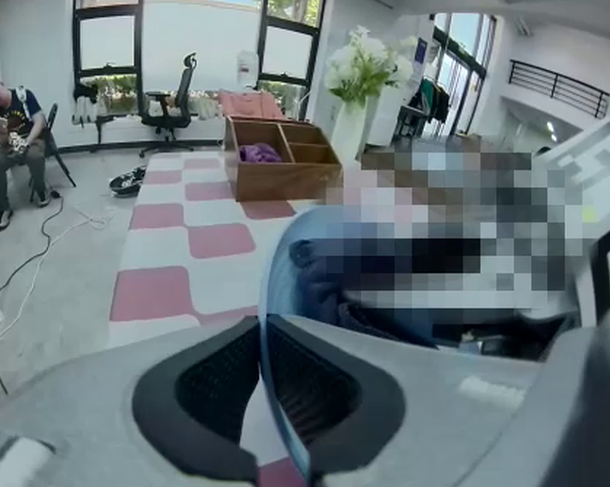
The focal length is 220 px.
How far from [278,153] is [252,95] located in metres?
2.13

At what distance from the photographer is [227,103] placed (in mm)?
1687

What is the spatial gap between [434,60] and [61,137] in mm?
6604

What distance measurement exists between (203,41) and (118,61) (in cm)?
117.9

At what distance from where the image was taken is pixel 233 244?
0.892 ft

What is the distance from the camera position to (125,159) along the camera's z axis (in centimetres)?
190.1

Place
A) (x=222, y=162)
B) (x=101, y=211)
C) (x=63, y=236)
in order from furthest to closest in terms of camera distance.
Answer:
(x=101, y=211) > (x=63, y=236) > (x=222, y=162)

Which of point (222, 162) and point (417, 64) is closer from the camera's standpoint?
point (222, 162)

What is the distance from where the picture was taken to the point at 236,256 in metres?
0.26

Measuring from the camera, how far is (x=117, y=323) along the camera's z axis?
15.3 cm

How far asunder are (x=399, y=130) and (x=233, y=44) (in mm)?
3176

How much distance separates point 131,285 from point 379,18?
4515mm

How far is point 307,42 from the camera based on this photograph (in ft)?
8.38

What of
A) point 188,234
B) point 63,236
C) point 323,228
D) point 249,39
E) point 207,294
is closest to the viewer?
point 323,228

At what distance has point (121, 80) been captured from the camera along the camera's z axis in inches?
68.40

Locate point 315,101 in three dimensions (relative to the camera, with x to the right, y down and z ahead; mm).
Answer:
(234, -2242, 3070)

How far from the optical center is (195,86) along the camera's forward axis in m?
2.25

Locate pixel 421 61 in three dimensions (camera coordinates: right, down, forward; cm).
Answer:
(240.0, -330.7, 321.0)

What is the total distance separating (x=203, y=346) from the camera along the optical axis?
0.07 m

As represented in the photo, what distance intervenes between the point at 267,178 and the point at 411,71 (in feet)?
1.26

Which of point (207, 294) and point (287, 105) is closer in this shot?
point (207, 294)

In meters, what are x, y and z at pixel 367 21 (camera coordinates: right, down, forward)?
(1.175, -3.394, 2.428)
